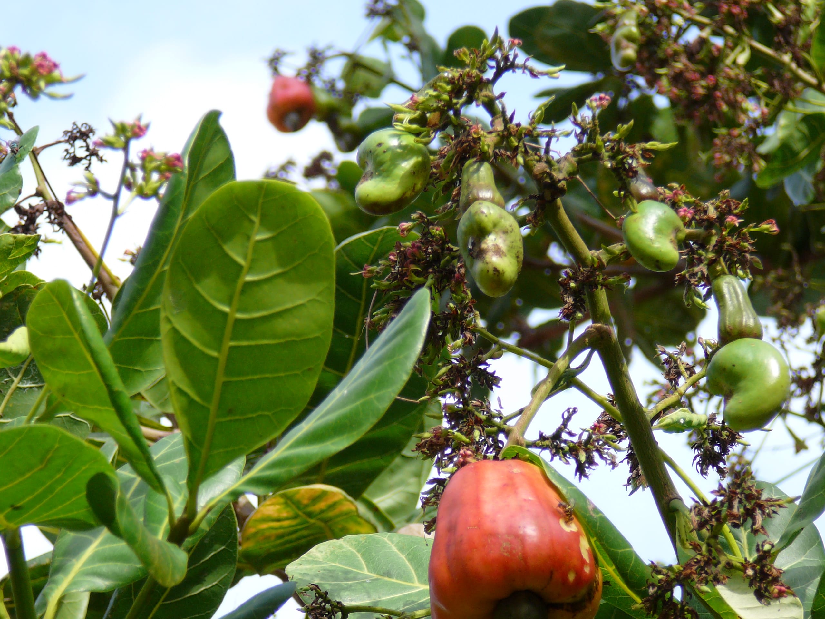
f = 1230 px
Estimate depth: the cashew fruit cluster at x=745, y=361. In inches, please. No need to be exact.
18 in.

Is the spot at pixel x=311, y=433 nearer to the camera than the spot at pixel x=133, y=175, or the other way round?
The spot at pixel x=311, y=433.

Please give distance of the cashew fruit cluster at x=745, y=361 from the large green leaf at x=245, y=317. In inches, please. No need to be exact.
7 in.

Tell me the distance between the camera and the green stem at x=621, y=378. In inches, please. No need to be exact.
19 in.

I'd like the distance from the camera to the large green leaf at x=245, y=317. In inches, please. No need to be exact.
16 in.

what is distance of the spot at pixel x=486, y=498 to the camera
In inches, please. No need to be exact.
17 in.

